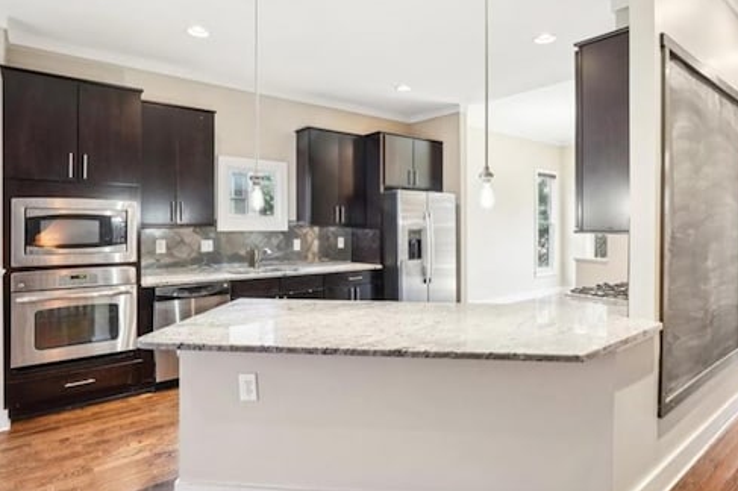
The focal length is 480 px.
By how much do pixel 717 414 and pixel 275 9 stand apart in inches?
152

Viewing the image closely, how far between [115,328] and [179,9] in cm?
232

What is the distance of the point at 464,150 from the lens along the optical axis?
5577 millimetres

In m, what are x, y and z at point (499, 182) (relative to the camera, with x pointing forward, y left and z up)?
(7.29, -2.04, 0.99)

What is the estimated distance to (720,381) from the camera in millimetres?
3006

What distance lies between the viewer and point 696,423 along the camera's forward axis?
2701 millimetres

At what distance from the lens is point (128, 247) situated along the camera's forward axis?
363 cm

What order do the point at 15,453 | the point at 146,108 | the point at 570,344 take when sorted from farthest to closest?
the point at 146,108 > the point at 15,453 > the point at 570,344

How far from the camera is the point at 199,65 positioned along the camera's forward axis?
4259 mm

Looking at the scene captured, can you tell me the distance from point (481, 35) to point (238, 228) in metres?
2.83

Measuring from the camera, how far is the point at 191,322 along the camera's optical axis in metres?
2.21

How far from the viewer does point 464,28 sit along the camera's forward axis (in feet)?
11.1

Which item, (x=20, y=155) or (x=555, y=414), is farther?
(x=20, y=155)

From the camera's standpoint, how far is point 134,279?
3671 millimetres

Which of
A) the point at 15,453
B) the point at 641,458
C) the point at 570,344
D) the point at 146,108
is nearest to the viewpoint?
the point at 570,344

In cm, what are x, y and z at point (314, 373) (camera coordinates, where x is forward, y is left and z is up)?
(209, 23, -55)

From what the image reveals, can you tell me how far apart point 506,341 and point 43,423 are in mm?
3190

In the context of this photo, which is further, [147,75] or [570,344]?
[147,75]

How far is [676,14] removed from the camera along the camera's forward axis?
234 centimetres

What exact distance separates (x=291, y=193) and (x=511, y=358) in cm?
376

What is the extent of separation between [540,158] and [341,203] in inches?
175

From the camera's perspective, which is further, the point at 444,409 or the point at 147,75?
the point at 147,75

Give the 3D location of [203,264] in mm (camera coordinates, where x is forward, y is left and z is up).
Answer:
(4637, 1578, -173)
